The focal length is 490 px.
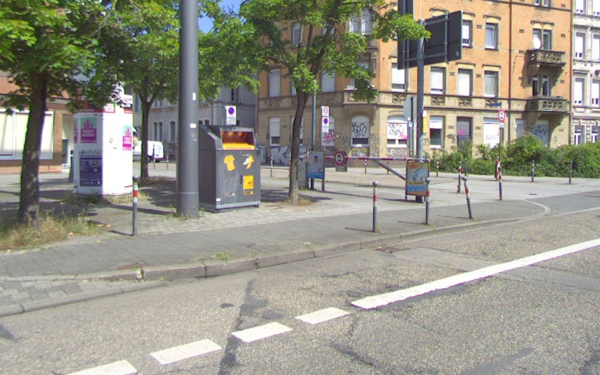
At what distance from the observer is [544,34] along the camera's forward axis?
119 feet

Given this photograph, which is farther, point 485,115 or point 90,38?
point 485,115

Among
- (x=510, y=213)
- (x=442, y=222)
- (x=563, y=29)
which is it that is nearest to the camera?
(x=442, y=222)

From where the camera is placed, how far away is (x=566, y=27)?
3682 centimetres

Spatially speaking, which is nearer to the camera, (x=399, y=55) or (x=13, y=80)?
(x=13, y=80)

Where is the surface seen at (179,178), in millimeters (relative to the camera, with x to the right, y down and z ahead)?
(-2356, -166, 9544)

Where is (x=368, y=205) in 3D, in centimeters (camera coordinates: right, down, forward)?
(166, 41, 1198)

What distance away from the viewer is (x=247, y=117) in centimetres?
4360

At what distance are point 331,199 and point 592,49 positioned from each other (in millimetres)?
34972

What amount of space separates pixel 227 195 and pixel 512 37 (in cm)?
3196

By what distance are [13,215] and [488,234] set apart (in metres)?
8.20

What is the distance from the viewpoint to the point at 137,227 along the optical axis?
8650mm

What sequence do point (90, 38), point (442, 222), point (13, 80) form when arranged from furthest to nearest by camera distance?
1. point (442, 222)
2. point (13, 80)
3. point (90, 38)

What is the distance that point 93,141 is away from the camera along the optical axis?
11.5 m

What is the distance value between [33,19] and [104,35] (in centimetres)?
187

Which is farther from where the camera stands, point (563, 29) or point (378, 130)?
point (563, 29)

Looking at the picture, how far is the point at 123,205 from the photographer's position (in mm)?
10969

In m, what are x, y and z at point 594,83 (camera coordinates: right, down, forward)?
(23.16, -7.89, 38.37)

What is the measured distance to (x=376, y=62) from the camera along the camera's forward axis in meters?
31.3

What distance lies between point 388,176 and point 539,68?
19.8 meters

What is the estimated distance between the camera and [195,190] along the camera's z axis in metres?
9.60

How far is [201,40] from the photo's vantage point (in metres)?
11.7

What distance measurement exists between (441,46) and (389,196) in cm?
428
